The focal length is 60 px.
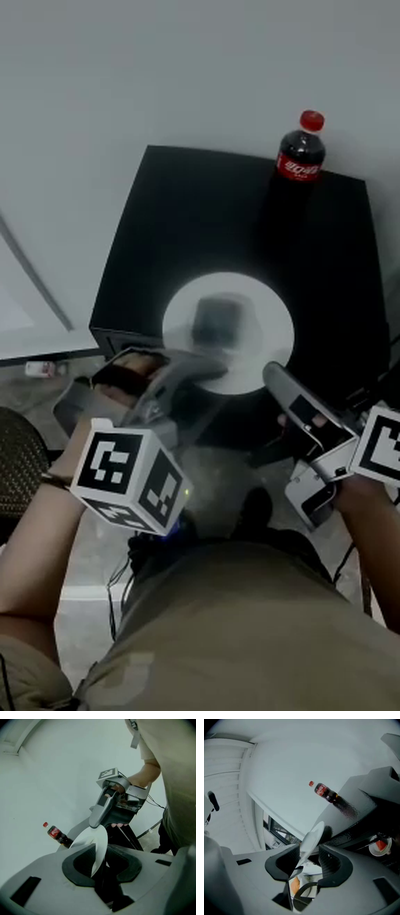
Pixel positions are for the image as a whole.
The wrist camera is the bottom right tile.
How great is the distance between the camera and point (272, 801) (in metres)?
0.71

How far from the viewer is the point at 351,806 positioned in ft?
0.27

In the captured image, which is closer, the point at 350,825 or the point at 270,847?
the point at 350,825

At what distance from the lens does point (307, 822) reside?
0.61m

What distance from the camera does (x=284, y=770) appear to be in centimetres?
48.0

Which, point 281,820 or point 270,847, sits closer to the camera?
point 281,820

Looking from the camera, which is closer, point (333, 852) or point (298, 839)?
point (333, 852)

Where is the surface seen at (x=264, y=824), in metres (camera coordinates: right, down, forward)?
(-1.101, 0.204, 1.548)

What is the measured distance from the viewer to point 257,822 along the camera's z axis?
5.389ft

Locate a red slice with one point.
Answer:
(380, 846)

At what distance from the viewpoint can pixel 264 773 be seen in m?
0.60

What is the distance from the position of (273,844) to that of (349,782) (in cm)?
246.9

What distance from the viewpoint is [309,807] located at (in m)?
0.53

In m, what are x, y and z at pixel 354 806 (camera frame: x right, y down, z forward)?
(0.086, -0.018, 0.074)

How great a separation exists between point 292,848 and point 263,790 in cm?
93.6

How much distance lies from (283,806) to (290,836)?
2.976 feet

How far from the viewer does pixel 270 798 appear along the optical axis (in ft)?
2.31

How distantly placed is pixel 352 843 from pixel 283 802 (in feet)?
2.22
